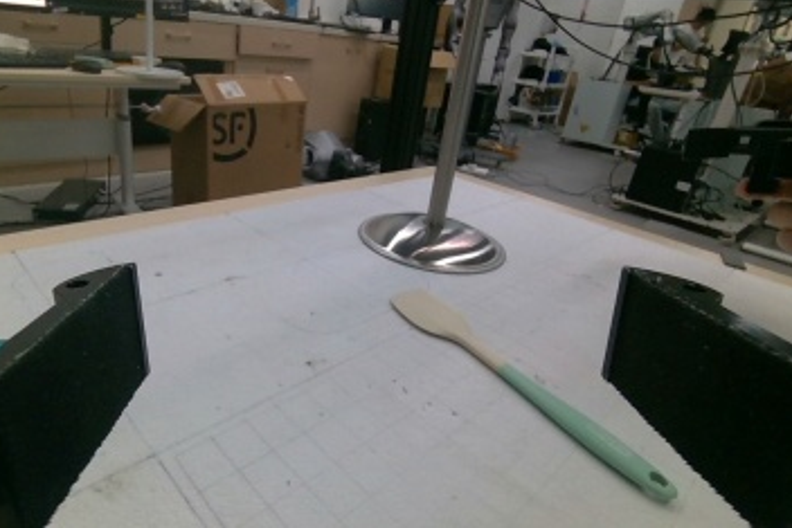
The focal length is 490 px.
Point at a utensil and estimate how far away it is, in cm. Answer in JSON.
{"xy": [424, 308], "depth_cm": 38.7}
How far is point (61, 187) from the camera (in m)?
2.283
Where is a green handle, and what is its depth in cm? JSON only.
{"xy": [586, 432], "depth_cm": 26.6}
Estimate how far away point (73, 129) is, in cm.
178.7
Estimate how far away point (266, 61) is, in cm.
293.0
